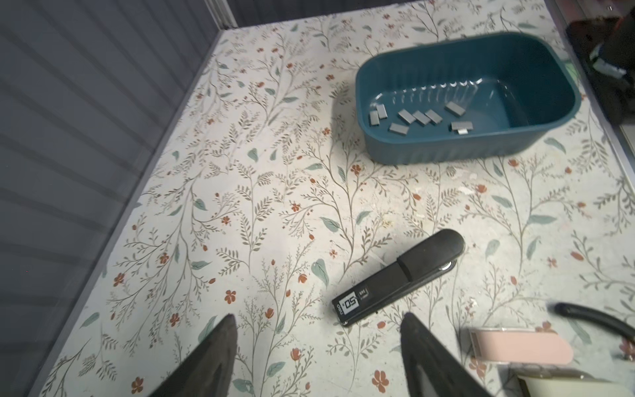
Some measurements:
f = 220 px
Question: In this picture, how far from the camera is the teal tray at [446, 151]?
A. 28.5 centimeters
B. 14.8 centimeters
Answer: A

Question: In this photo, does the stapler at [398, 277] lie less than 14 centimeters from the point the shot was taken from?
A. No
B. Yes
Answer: A

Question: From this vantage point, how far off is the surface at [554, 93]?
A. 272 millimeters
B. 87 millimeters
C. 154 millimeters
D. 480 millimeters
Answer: A

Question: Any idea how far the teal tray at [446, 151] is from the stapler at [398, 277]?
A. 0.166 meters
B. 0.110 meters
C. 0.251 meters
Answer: A

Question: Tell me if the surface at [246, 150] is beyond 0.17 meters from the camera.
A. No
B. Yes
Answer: B

